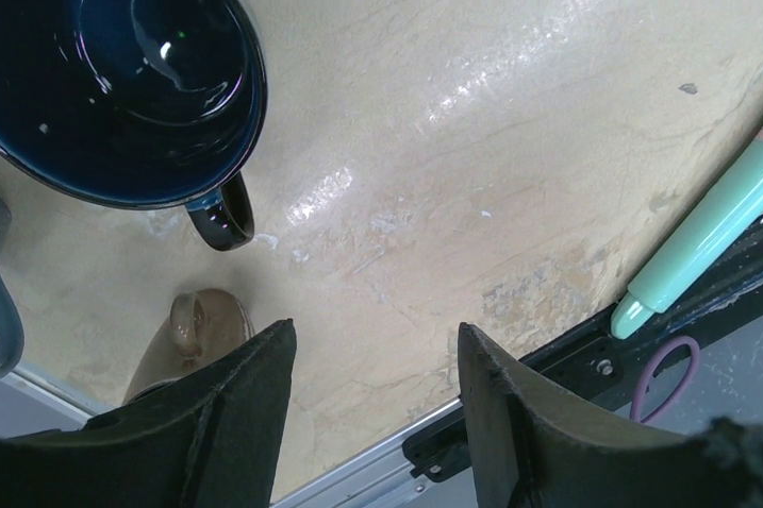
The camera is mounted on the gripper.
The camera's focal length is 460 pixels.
Input: Someone facing the camera is told to glance toward the dark blue mug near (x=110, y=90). With 12 o'clock straight ahead, should they glance nearer 3 o'clock or 9 o'clock?
A: 3 o'clock B: 9 o'clock
Output: A
Input: Which way should the gripper move sideways to back away from the dark blue mug, left or right, from the camera's view?
A: right B: left
Output: A
